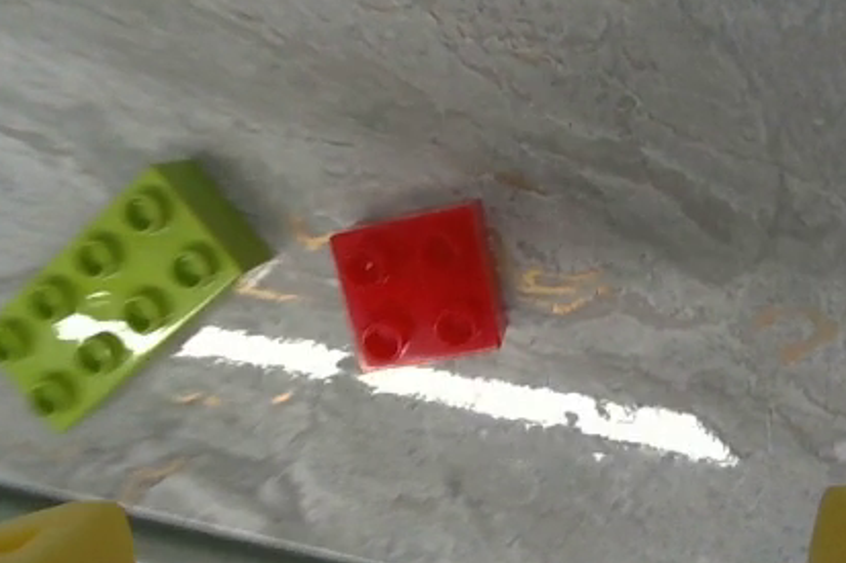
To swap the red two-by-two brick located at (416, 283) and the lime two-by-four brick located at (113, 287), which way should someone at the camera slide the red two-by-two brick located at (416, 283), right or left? left
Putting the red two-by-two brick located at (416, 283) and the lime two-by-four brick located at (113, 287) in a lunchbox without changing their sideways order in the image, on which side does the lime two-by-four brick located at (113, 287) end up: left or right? left
